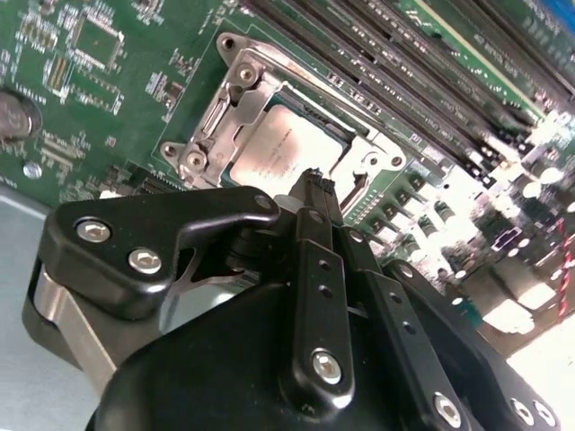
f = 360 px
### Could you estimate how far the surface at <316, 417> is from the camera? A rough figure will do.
6 cm

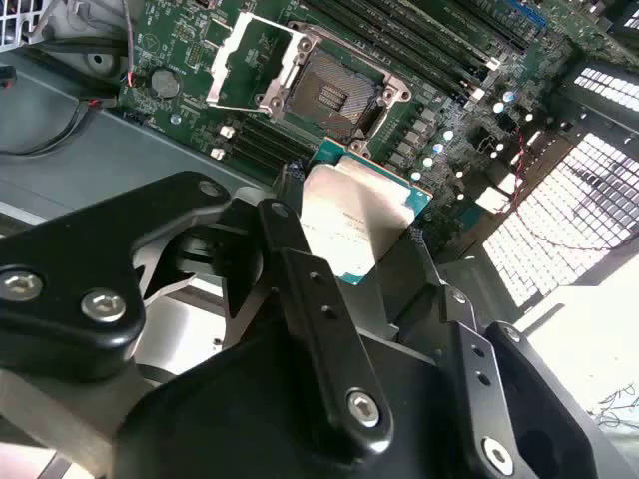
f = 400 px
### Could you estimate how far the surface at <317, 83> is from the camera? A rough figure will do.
29 cm

